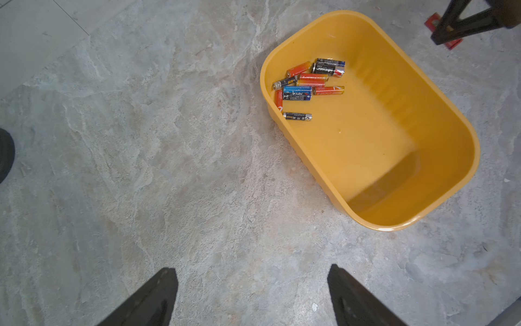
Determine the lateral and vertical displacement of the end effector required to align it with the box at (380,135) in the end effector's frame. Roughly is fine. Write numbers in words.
right: eighteen centimetres; up: one centimetre
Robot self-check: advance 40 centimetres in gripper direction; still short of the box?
no
